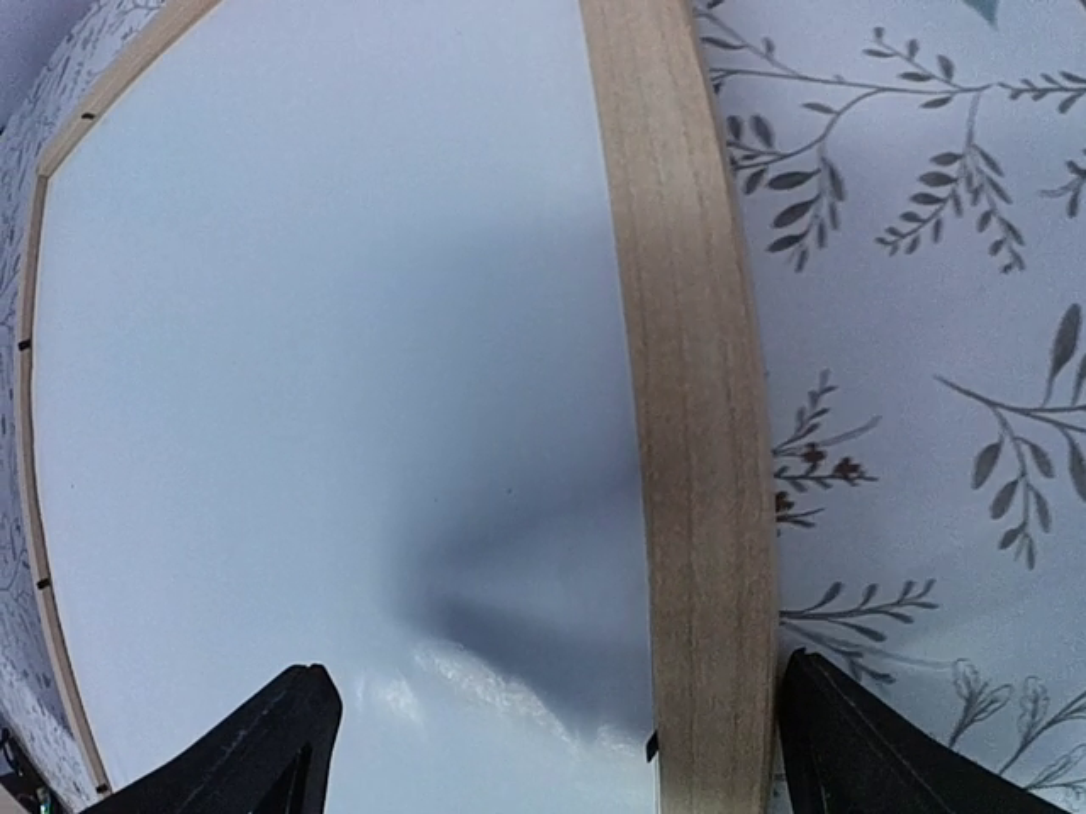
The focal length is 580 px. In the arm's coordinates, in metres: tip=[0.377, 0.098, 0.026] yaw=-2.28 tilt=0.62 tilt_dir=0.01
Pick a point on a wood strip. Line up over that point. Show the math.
Wood strip: at (699, 380)
Going straight down, the gripper lands at: (593, 659)
Offset right in the image ≈ 0.022 m
Offset up in the image ≈ 0.056 m
Image right, in the arm's axes = (cos(yaw), sin(yaw)) = (cos(-2.28), sin(-2.28)) = (-0.651, -0.759)
Image up, in the arm's axes = (-sin(yaw), cos(yaw)) = (0.759, -0.651)
Move = offset right × image right + offset up × image up = 0.022 × (-0.651, -0.759) + 0.056 × (0.759, -0.651) = (0.028, -0.053) m
New position = tip + move = (0.377, 0.098) + (0.028, -0.053) = (0.405, 0.045) m
Length of the move = √(0.028² + (-0.053)²) = 0.060 m
Lined up to begin with (within 0.02 m)? 0.060 ≥ 0.02, so no
